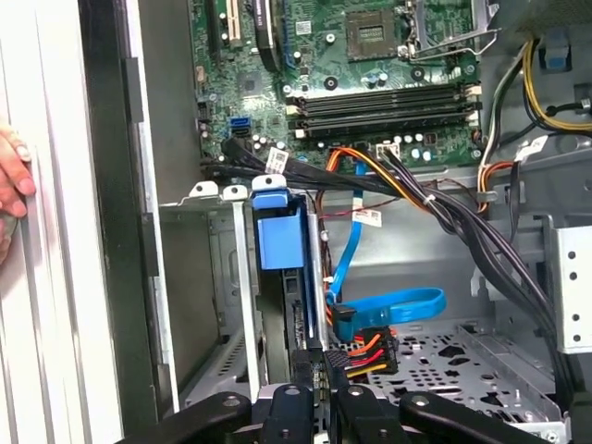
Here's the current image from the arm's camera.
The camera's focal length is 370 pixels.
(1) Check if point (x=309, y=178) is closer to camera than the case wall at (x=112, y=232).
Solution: No.
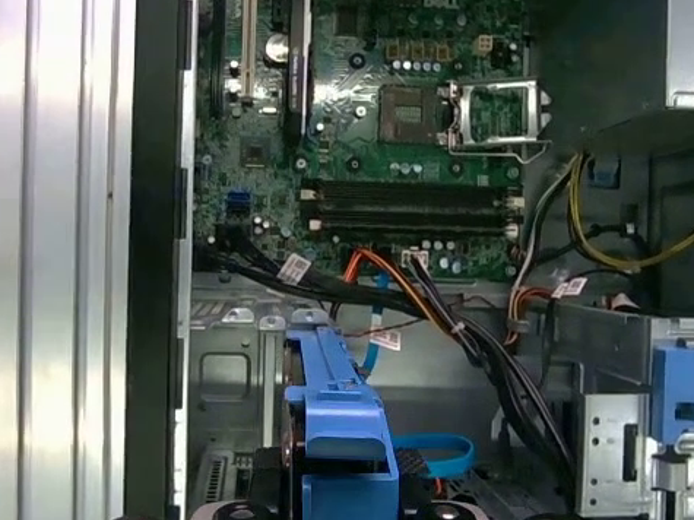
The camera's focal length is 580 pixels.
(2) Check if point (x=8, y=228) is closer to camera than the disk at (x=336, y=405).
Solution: No.
